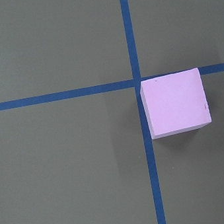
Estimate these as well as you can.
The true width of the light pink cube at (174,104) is 6.6 cm.
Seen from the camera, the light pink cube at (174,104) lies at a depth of 32.6 cm.
